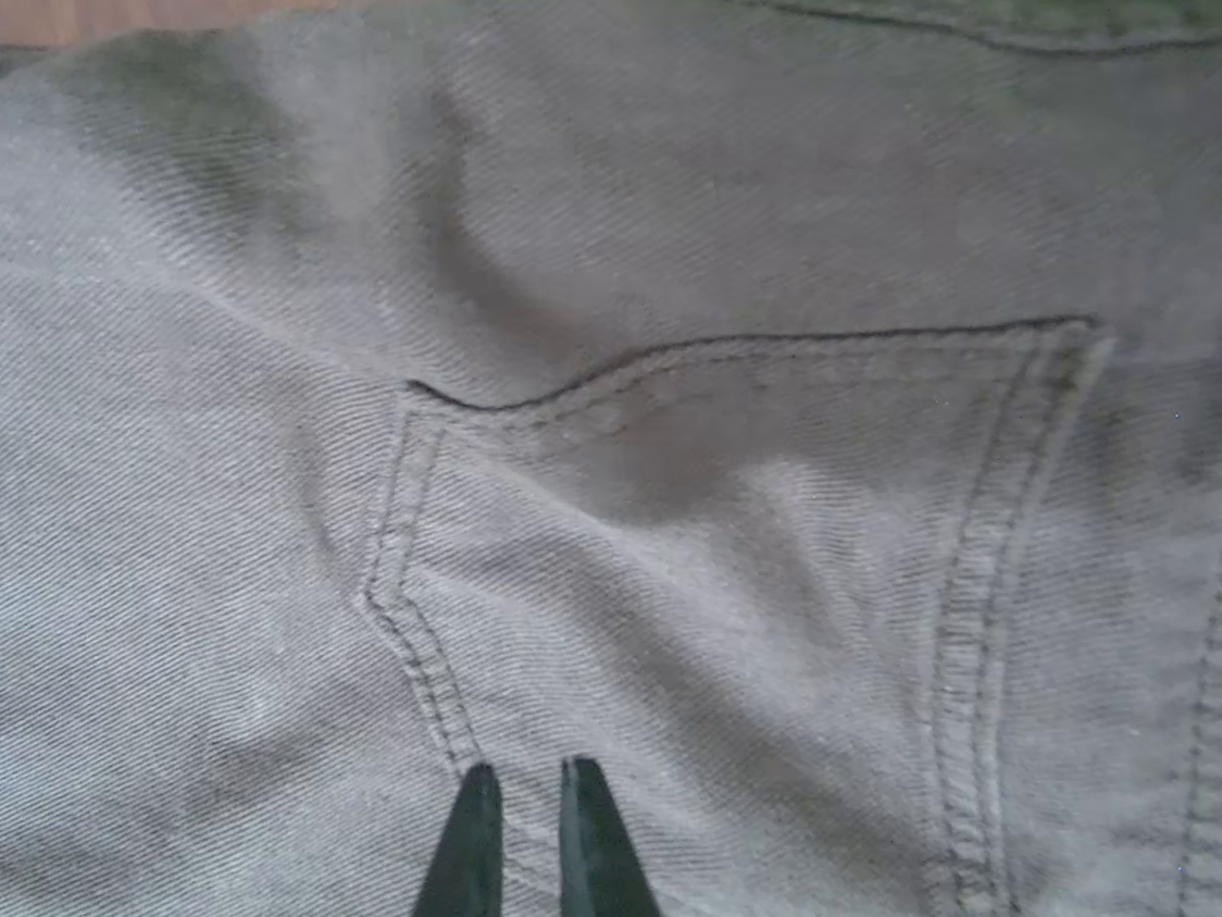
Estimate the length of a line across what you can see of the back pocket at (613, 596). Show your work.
Real size: about 11.1 cm
Opposite edges: (374, 559), (1001, 657)
Apparent size = sqrt((1001 - 374)^2 + (657 - 559)^2) = 635 px
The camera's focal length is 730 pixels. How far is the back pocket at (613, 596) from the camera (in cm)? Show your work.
Distance from the camera = focal length * real size / apparent size = 730 * 11.1 / 635 = 12.8 cm
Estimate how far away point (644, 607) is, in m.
0.138
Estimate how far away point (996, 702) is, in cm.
12.2
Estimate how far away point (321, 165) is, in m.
0.142
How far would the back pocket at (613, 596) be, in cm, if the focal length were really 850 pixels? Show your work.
Distance from the camera = focal length * real size / apparent size = 850 * 11.1 / 635 = 14.9 cm
